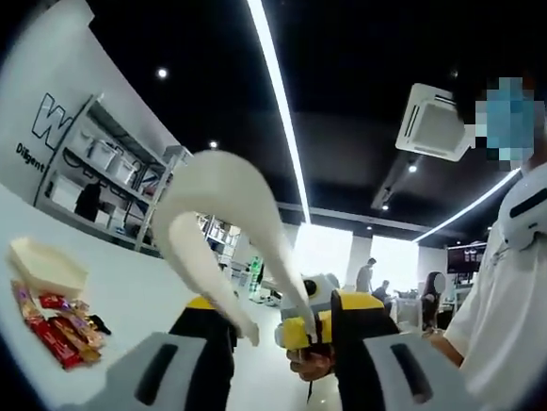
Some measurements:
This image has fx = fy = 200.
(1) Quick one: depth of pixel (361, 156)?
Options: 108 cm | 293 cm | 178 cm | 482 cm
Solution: 293 cm
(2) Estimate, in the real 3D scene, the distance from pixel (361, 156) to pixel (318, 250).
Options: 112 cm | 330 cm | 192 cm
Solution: 330 cm
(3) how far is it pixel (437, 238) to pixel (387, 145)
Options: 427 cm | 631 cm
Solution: 427 cm
